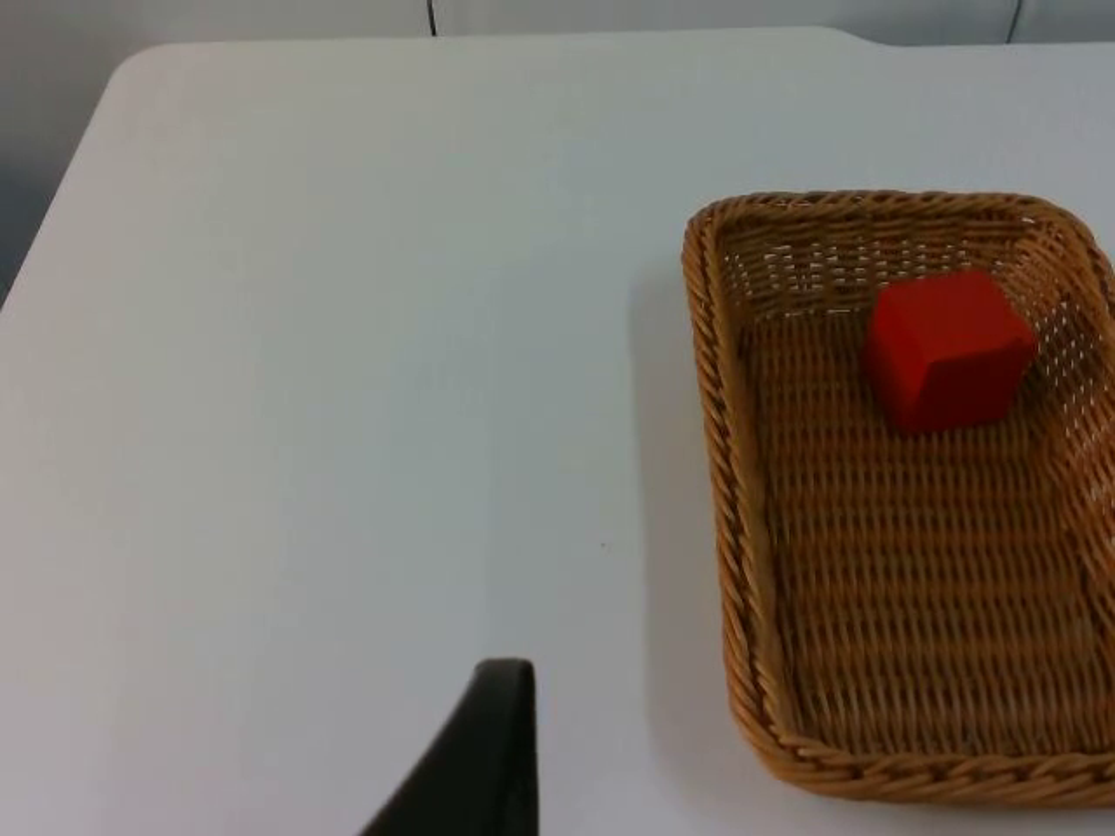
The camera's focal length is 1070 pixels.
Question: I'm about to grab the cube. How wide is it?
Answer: 7.4 cm

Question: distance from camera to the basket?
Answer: 42.9 cm

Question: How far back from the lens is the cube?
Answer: 45.1 cm

